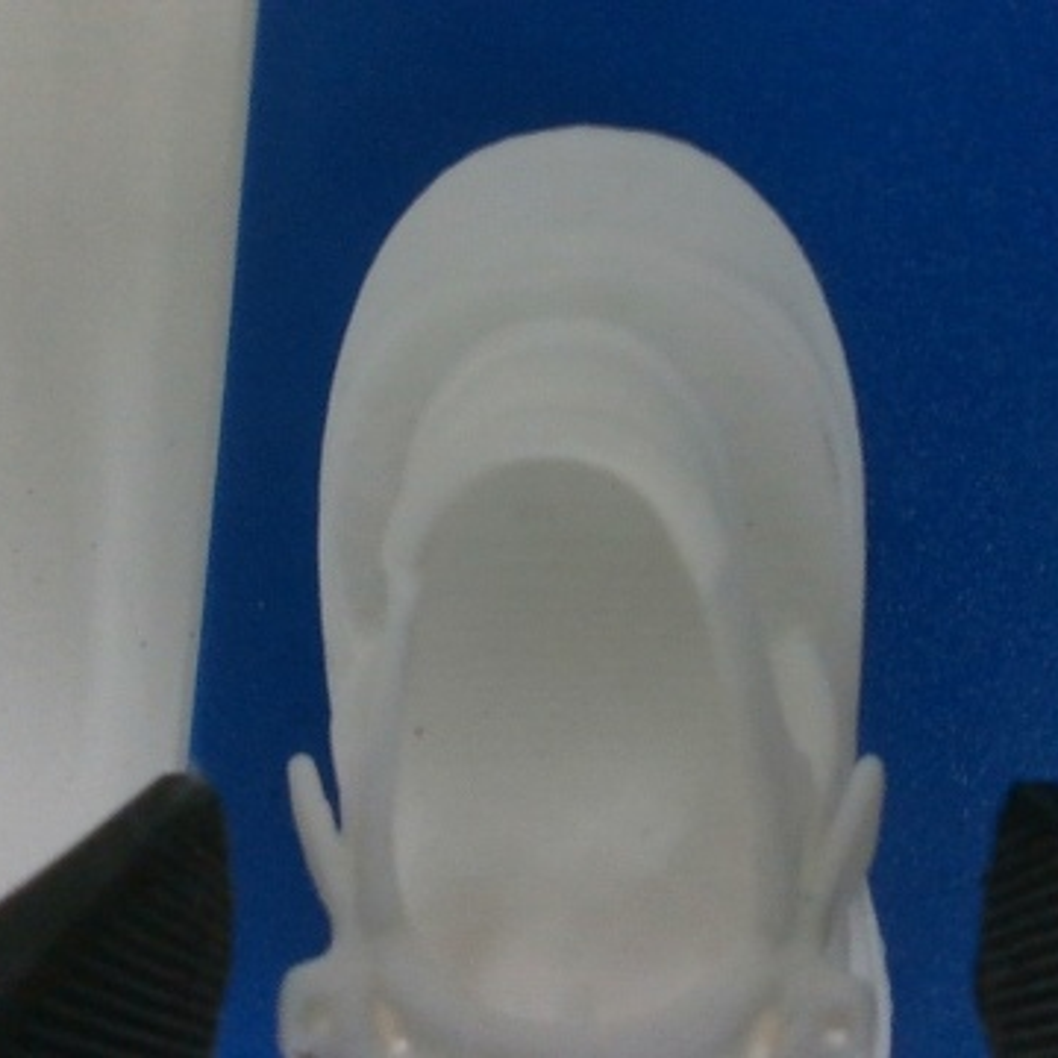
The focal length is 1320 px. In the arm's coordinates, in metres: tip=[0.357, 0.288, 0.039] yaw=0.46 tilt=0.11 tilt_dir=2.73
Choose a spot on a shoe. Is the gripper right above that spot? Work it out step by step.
Shoe: pixel (586, 589)
Where the gripper would land: (593, 804)
Offset right in the image ≈ -0.001 m
Offset up in the image ≈ 0.024 m
Image right, in the arm's axes = (cos(yaw), sin(yaw)) = (cos(0.46), sin(0.46)) = (0.896, 0.444)
Image up, in the arm's axes = (-sin(yaw), cos(yaw)) = (-0.444, 0.896)
Move = offset right · image right + offset up · image up = -0.001 · (0.896, 0.444) + 0.024 · (-0.444, 0.896) = (-0.012, 0.021) m
Target = tip + move = (0.357, 0.288) + (-0.012, 0.021) = (0.345, 0.309) m
Distance to move = √((-0.012)² + 0.021²) = 0.024 m
Lined up (within 0.02 m)? 0.024 ≥ 0.02, so no
